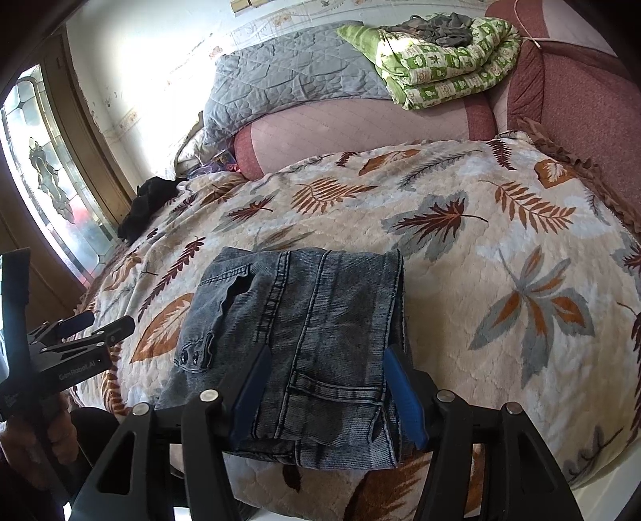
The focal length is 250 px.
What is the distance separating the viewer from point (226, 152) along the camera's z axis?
0.730 meters

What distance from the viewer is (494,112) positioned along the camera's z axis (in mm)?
497

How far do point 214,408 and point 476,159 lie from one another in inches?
21.89

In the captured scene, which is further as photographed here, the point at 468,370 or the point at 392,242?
the point at 392,242

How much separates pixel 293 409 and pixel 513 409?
0.129 metres

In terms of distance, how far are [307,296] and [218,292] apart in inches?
4.02

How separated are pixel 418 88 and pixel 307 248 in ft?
1.663

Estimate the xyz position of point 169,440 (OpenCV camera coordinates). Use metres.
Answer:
(-0.054, 0.061, 0.056)

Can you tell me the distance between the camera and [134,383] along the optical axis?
242mm

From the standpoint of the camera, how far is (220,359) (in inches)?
6.76

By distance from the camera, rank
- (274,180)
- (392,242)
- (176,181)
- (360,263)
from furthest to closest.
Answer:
(176,181) → (274,180) → (392,242) → (360,263)

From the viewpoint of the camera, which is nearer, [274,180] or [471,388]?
[471,388]

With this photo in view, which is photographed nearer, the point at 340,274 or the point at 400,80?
the point at 340,274

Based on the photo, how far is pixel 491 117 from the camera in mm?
497

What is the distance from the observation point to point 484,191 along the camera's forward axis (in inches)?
12.55

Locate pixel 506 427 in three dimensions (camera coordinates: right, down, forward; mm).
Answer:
(60, 52, 48)

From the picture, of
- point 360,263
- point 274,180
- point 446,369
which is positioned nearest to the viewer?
point 446,369

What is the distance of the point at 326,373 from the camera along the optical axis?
16.0 centimetres

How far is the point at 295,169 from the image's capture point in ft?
2.152

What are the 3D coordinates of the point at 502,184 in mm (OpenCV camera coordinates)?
(310, -140, 325)

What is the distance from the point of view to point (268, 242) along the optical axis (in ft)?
1.297

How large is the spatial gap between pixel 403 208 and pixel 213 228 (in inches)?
15.90

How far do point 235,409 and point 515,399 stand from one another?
0.196 m
